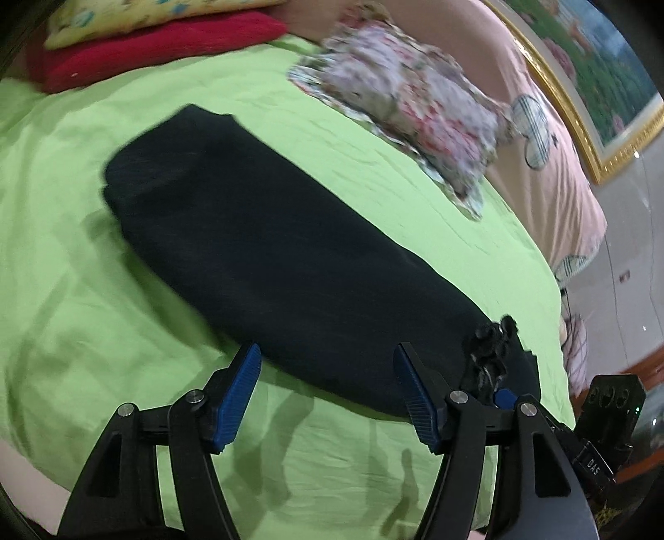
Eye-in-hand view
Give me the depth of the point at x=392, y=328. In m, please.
It's 0.195 m away.
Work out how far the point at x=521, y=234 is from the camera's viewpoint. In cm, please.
Depth: 56.7 cm.
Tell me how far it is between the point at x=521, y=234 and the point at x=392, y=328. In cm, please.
Just about 64.9 cm.
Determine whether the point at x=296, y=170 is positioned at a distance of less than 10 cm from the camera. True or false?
False
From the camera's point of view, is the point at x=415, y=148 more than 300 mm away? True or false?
True
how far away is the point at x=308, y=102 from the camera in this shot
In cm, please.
Estimated at 32.2 cm.
